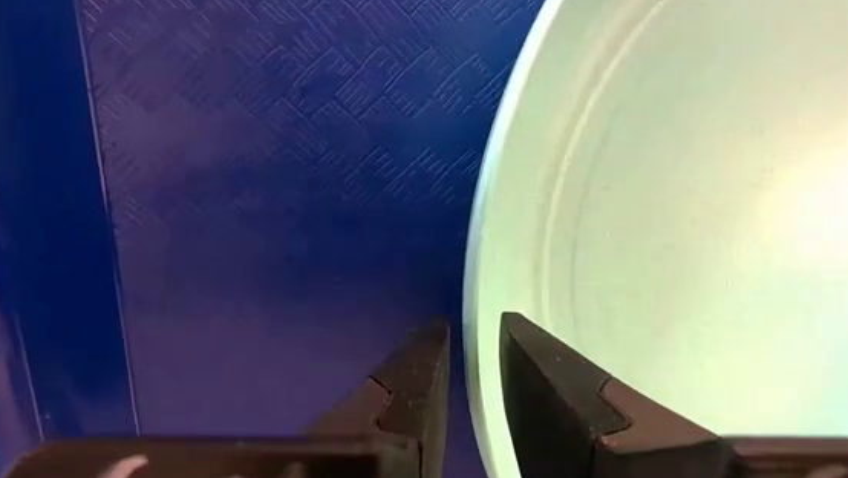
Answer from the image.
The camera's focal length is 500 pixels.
<question>If the camera had to dodge the dark blue tray at pixel (204, 224), which way should it dodge, left or right?</question>
<answer>right</answer>
<question>If I poke the mint-green plate at pixel (697, 222) on its left side, will it slide toward the centre of the photo?</question>
<answer>no</answer>
